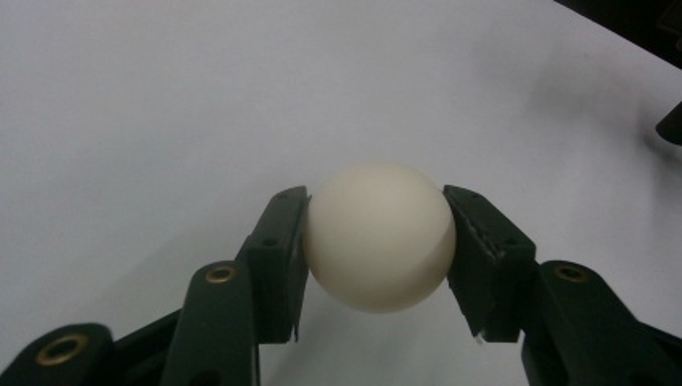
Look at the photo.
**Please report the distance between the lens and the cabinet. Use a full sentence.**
This photo doesn't show any cabinet.

**distance from the cream ball at (378, 237) to point (472, 237)? Use a full sentence.**
In the real scene, the cream ball at (378, 237) and point (472, 237) are separated by 1.8 centimetres, point to point.

**Work out how far point (354, 36) is from the camera's viewpoint. Use a full sentence.**
From where the picture was taken, point (354, 36) is about 25.1 centimetres away.

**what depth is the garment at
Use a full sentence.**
I don't see any garment in this image.

